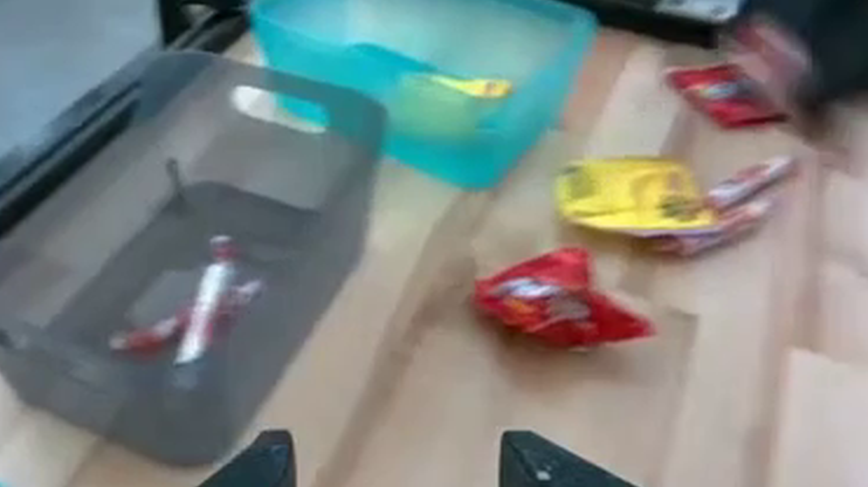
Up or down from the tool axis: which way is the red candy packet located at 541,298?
down

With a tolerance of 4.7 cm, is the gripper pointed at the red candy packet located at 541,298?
no

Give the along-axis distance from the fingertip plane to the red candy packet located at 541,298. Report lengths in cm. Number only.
25.0

